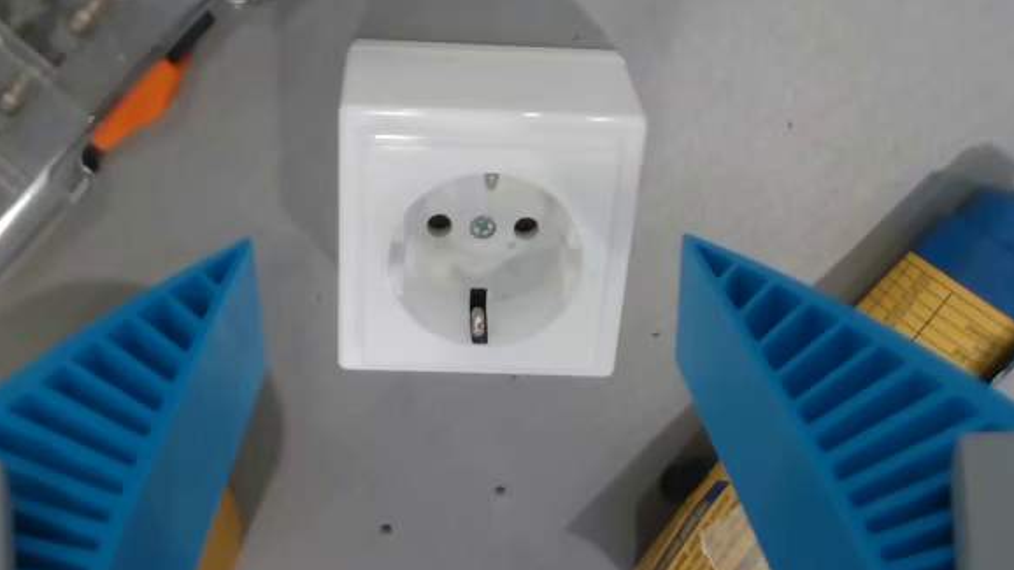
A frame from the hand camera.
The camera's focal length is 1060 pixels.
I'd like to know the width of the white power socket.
6.0 cm

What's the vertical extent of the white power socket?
5.0 cm

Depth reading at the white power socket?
22.7 cm

